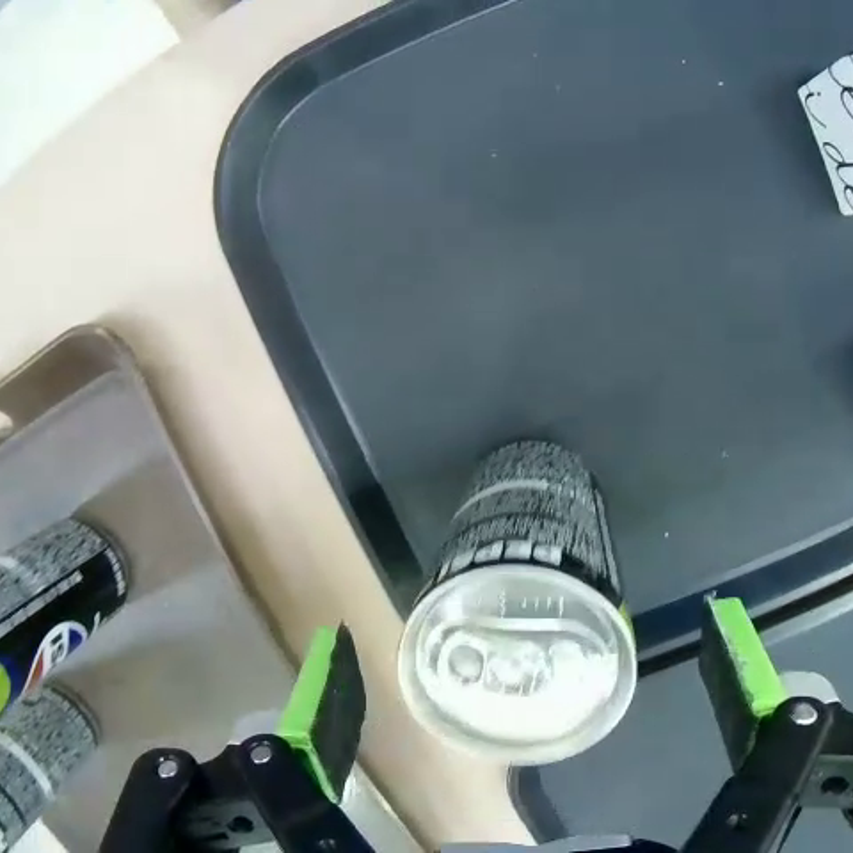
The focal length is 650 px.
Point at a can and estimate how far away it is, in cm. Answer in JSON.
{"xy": [516, 613], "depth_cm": 12.8}
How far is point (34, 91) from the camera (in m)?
0.216
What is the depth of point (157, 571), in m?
0.262
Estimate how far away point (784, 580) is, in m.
0.244
